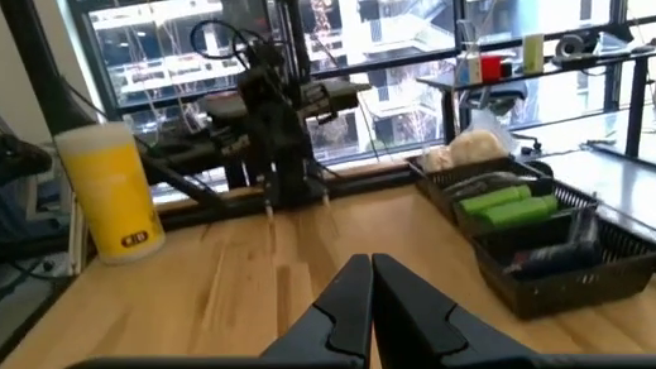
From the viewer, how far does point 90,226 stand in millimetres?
651

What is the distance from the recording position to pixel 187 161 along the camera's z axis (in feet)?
3.500

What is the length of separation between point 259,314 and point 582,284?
1.105ft

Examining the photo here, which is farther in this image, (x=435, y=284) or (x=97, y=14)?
(x=97, y=14)

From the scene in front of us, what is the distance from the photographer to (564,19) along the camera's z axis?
11.991 ft

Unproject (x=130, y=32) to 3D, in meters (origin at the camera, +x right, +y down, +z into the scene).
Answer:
(-1.603, -1.237, 3.401)

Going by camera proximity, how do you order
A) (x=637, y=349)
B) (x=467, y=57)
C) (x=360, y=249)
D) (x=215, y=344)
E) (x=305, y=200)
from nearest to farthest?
1. (x=637, y=349)
2. (x=215, y=344)
3. (x=360, y=249)
4. (x=305, y=200)
5. (x=467, y=57)

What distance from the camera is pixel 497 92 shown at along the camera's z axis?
3.274m

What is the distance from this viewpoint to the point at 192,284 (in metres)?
0.563

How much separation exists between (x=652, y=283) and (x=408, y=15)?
11.745 ft

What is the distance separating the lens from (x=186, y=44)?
11.380 ft

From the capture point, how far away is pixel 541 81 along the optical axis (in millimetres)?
3739

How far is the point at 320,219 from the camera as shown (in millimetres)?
708

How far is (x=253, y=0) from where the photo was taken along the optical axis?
1211 millimetres

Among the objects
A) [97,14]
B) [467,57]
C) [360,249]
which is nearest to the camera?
[360,249]

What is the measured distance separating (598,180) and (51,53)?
3013mm

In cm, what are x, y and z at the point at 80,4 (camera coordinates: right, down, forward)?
(-194.6, -141.3, 329.2)

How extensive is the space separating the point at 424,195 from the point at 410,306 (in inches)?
26.79

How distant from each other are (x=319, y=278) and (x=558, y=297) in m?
0.274

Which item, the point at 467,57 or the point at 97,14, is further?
the point at 97,14

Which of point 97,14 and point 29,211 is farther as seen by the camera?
point 97,14

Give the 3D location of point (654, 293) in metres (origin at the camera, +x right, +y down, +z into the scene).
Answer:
(0.326, 0.109, 0.396)

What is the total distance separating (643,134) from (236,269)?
12.502 ft
